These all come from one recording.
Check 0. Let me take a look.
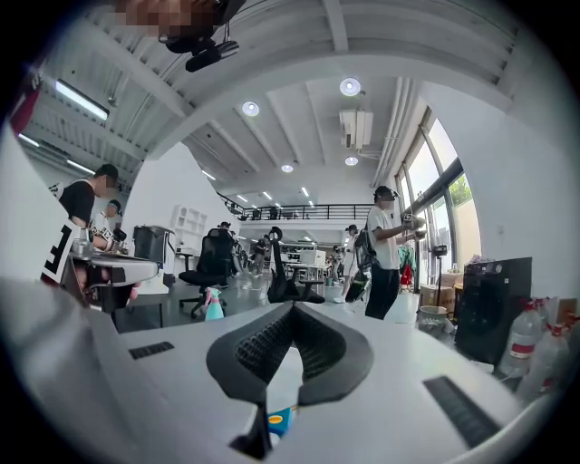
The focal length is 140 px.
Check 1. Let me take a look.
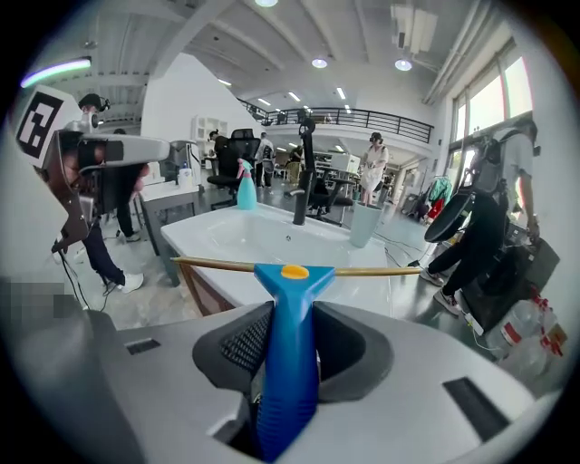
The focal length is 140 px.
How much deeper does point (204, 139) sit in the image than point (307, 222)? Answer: 2.3 m.
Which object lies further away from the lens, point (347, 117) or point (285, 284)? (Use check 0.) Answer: Point (347, 117).
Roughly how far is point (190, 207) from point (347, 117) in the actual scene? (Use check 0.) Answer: 5.7 m.
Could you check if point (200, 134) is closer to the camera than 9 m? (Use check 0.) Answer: Yep.
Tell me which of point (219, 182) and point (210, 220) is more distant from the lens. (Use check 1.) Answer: Point (219, 182).
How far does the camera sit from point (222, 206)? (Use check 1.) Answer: 1.9 m.
